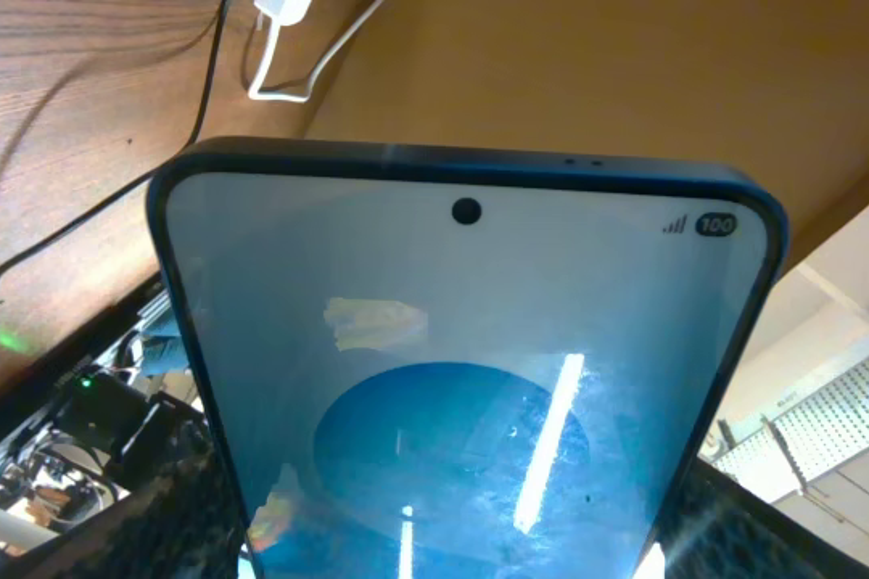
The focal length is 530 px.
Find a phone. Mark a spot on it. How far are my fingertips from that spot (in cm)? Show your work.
Where the fingertips would meet: at (454, 474), depth ≈ 9.5 cm
Phone: at (467, 312), depth ≈ 7.2 cm
Ahead = object depth − fingertip depth = 7.2 − 9.5 = -2.3 cm
Right of the fingertips ≈ 0.2 cm
Down from the fingertips ≈ -3.1 cm
Straight-line distance = √(ahead² + right² + down²) = √((-2.3)² + 0.2² + (-3.1)²) = 3.9 cm
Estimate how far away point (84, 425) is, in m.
0.484
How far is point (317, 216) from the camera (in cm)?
6.6
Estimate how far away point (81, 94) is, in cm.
29.9
